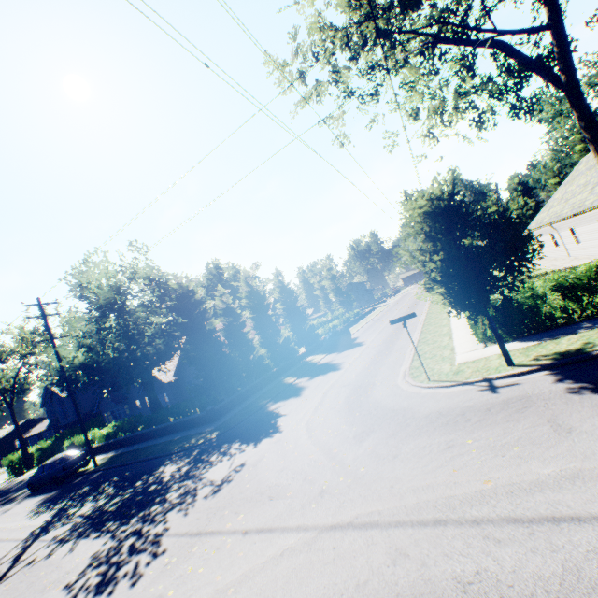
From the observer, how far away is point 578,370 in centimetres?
759

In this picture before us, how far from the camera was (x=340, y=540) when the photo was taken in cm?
523

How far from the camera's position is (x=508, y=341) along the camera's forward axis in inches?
449

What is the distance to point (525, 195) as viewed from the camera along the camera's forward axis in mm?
53906

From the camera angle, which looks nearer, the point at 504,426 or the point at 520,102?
the point at 504,426

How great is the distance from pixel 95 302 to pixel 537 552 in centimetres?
2416

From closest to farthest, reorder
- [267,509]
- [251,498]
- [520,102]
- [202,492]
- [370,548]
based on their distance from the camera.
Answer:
1. [370,548]
2. [267,509]
3. [251,498]
4. [202,492]
5. [520,102]

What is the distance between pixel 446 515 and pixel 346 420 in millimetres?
5652

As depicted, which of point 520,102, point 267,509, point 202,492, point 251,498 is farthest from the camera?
point 520,102

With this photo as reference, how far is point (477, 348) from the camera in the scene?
11977 mm

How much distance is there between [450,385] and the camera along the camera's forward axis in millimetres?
9656

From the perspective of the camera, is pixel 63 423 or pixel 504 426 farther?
pixel 63 423

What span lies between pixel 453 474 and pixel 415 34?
19606 millimetres

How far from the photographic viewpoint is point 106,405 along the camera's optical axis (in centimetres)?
3872

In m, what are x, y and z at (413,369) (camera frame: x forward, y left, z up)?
(12.73, -4.87, -3.00)

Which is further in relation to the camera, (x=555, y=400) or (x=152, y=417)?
(x=152, y=417)

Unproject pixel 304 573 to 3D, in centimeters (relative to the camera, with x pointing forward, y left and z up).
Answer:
(487, -8, -447)

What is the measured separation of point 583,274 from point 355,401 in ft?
30.2

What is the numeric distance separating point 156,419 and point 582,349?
24163mm

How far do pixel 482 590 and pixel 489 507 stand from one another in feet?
4.41

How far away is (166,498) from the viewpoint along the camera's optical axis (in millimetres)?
10133

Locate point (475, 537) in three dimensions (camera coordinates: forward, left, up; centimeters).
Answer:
(429, -253, -342)

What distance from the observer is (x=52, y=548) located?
9.88 meters
